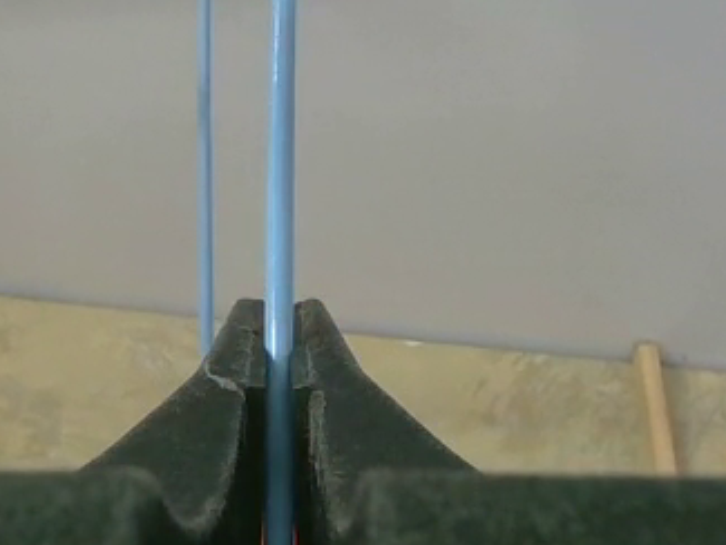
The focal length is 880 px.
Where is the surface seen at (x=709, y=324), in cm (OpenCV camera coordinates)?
(22.5, 3.4, 59.5)

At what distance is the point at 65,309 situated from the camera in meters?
0.703

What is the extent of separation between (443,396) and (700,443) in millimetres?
172

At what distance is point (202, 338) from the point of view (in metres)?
0.679

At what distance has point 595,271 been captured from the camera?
56.7cm

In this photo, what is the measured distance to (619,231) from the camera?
0.528 metres

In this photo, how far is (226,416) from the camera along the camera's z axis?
9.3 cm

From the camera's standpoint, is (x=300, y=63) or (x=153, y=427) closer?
(x=153, y=427)

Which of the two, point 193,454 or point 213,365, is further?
point 213,365

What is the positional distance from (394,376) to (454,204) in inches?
6.73

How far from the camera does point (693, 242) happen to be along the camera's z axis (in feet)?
1.731

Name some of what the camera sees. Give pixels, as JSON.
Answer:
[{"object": "wire", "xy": [280, 123]}]

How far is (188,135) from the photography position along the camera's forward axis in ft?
1.691

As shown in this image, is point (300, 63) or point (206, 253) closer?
point (300, 63)

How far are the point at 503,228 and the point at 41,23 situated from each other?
29.4 cm

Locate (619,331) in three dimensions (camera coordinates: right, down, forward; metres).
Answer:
(0.175, 0.040, 0.620)

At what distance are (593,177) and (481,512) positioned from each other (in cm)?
47.9

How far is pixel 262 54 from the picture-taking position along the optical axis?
1.485ft
